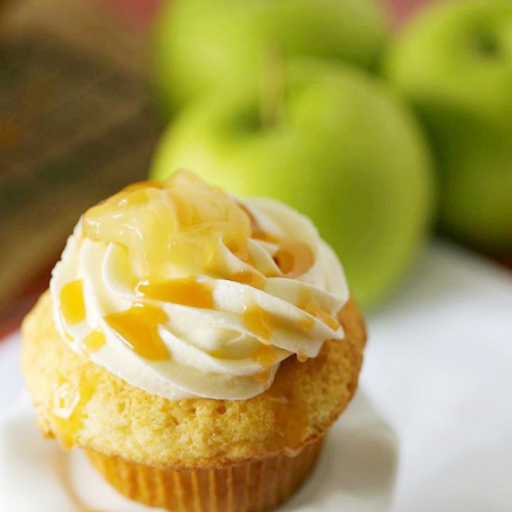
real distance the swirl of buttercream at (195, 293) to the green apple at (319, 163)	11 cm
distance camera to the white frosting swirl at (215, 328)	26 cm
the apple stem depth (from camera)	37 cm
